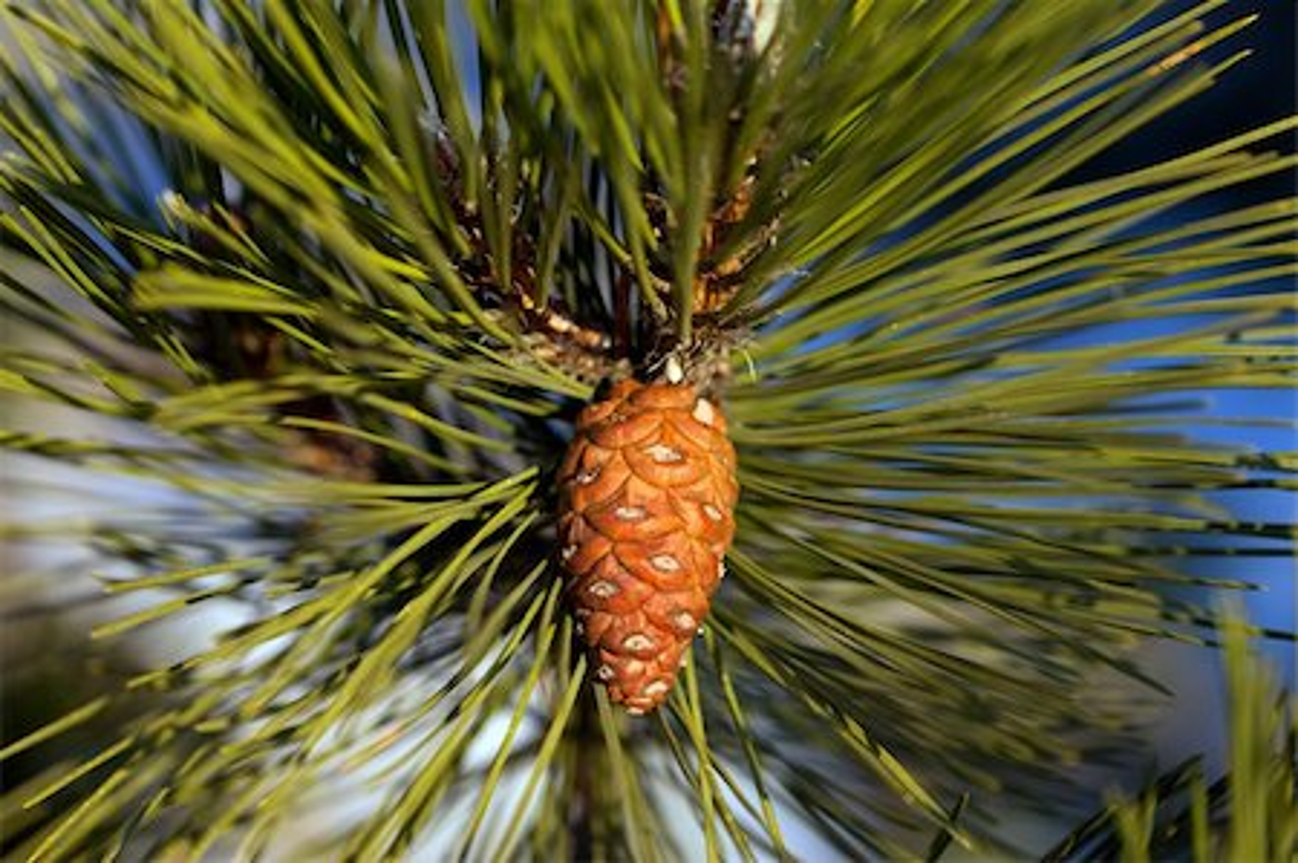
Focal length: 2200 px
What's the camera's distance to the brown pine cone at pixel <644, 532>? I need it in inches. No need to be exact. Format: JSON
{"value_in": 16}
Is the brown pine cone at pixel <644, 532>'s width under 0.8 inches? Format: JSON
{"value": false}
